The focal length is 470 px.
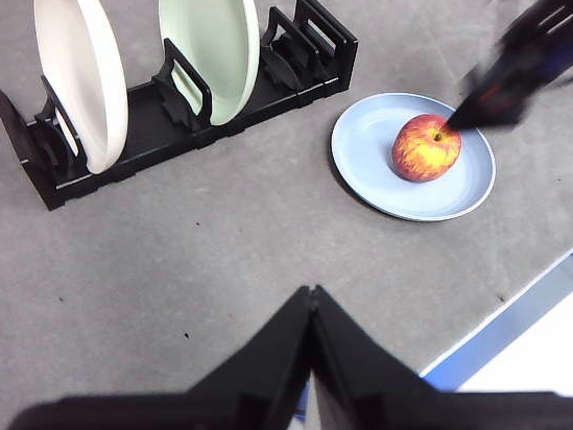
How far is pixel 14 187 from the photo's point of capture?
52.7 centimetres

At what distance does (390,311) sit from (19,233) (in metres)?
0.38

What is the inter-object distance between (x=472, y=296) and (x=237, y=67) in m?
0.35

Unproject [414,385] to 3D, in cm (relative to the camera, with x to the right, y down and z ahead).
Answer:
(2.1, 2.8, 7.9)

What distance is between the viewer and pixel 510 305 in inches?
19.22

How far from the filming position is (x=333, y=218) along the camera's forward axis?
0.53 m

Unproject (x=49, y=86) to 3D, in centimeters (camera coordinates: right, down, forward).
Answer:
(-24.6, -13.4, 50.6)

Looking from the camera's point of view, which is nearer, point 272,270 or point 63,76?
point 272,270

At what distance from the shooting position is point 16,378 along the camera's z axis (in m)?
0.42

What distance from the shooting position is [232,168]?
21.98 inches

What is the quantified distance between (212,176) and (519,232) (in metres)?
0.36

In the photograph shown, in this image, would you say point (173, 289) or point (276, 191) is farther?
point (276, 191)

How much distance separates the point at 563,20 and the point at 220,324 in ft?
1.28

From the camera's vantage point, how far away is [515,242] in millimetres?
526

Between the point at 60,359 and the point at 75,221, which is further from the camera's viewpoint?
the point at 75,221

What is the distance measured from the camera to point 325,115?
61.4 cm

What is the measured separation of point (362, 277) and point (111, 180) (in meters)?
0.29

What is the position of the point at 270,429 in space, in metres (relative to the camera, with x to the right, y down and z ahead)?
(-0.002, 0.034, 0.076)

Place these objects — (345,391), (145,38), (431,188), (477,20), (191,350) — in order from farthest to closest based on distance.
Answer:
(477,20) → (145,38) → (431,188) → (191,350) → (345,391)

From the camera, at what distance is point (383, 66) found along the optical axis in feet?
2.21

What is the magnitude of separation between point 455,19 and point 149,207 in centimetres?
56.1

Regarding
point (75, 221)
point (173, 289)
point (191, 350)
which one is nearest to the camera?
point (191, 350)

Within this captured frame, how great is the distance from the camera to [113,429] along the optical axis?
5.4 centimetres
